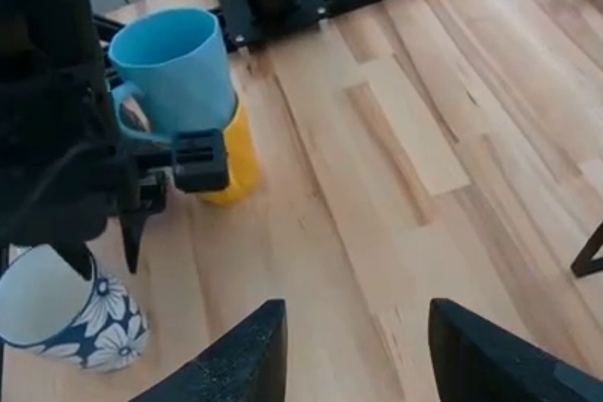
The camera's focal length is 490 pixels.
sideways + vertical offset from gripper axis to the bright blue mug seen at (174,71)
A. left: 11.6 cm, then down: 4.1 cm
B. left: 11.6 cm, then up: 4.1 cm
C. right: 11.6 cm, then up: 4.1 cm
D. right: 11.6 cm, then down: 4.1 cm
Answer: B. left: 11.6 cm, then up: 4.1 cm
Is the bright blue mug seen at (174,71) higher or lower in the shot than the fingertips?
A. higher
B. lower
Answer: A. higher
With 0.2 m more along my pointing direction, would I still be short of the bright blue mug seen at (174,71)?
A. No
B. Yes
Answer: B. Yes
